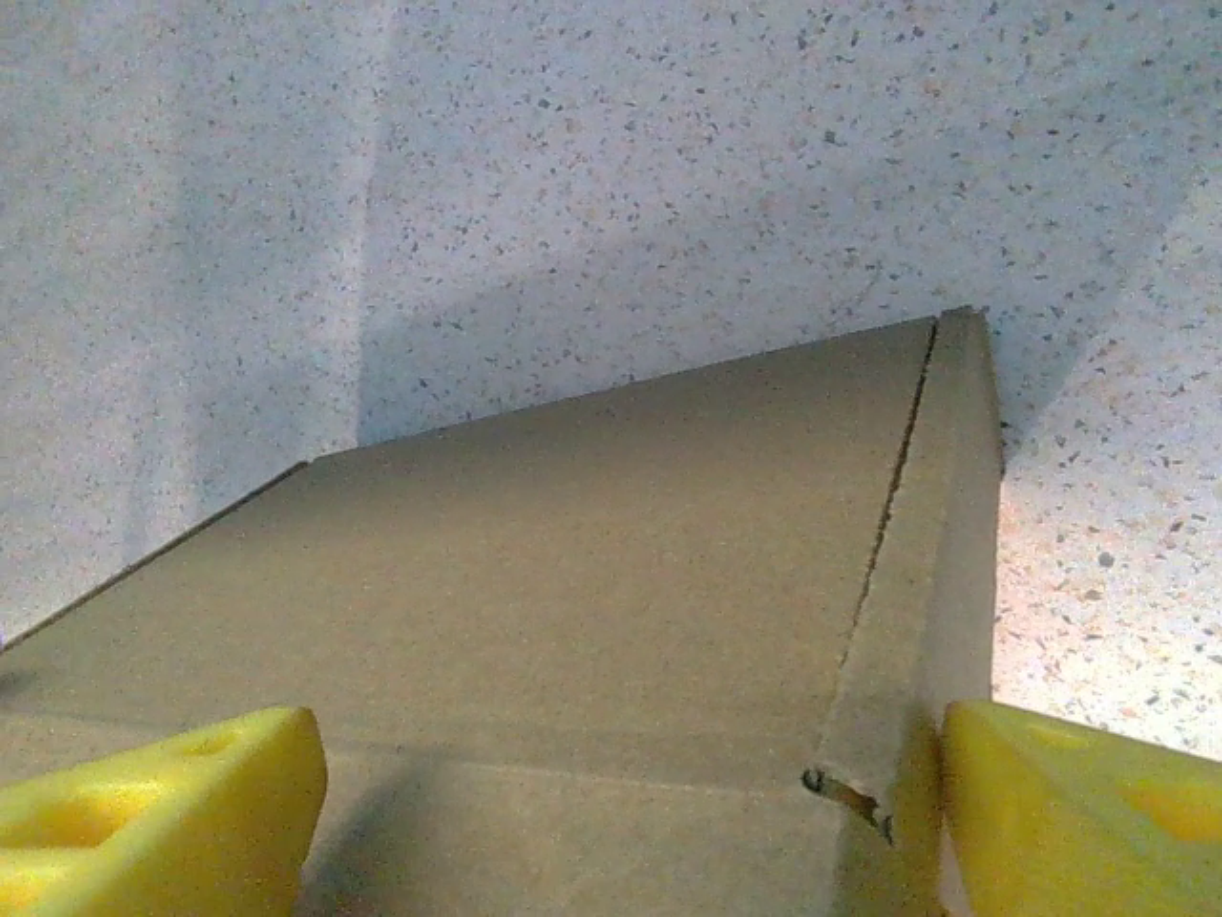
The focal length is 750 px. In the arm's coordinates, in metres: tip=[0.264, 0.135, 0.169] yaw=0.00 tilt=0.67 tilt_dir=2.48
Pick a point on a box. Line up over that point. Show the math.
Box: pixel (573, 574)
Going straight down, the gripper lands at: (625, 743)
Error right in the image: about -0.032 m
Error up in the image: about 0.012 m
Image right, in the arm's axes = (cos(yaw), sin(yaw)) = (cos(0.00), sin(0.00)) = (1.000, 0.000)
Image up, in the arm's axes = (-sin(yaw), cos(yaw)) = (0.000, 1.000)
Move = error right * image right + error up * image up = -0.032 * (1.000, 0.000) + 0.012 * (0.000, 1.000) = (-0.032, 0.012) m
Target = tip + move = (0.264, 0.135) + (-0.032, 0.012) = (0.232, 0.147) m
Distance to move = sqrt((-0.032)^2 + 0.012^2) = 0.034 m
Already lined up (within 0.02 m)? 0.034 >= 0.02, so no
